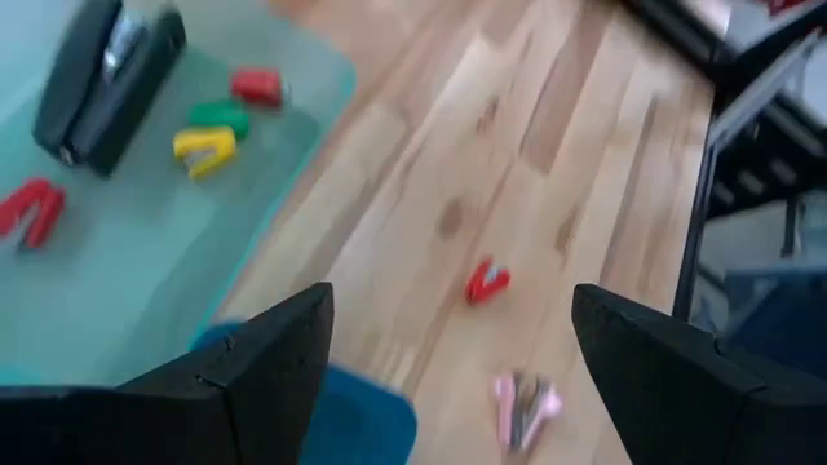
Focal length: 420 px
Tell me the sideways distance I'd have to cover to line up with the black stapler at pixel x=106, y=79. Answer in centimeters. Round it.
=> 21 to the left
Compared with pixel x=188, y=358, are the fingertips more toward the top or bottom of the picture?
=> top
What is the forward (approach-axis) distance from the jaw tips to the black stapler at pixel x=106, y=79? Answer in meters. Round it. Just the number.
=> 0.18
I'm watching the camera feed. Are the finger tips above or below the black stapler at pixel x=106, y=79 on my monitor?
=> below
